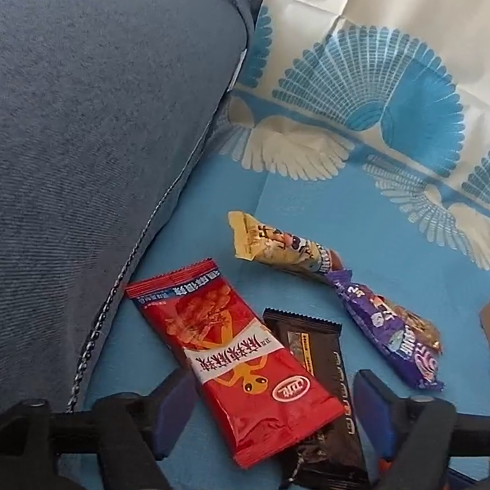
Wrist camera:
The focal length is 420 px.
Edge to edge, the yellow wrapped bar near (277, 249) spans 1.0 inches.
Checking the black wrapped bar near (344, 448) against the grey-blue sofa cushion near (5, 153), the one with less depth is the grey-blue sofa cushion.
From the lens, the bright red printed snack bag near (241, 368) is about 8.9 inches away.
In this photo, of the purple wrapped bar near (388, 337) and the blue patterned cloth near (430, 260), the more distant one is the blue patterned cloth.
